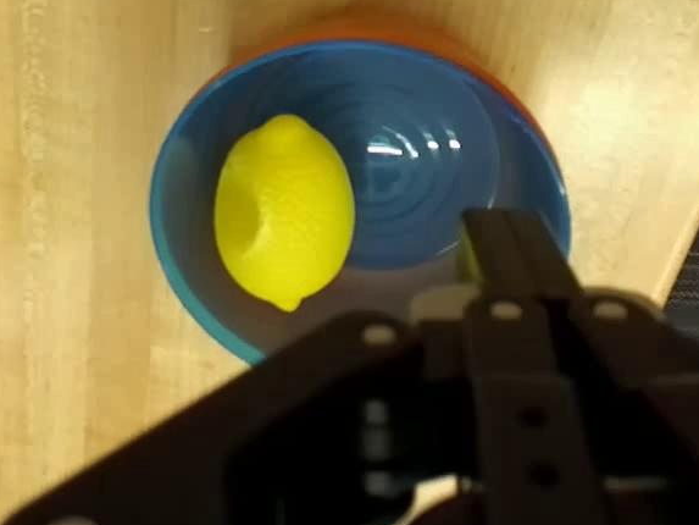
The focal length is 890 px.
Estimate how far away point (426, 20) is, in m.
0.277
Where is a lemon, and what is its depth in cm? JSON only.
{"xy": [284, 213], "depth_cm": 25.9}
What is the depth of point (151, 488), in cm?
9.0
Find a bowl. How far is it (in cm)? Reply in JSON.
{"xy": [406, 149], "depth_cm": 28.9}
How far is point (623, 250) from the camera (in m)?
0.307
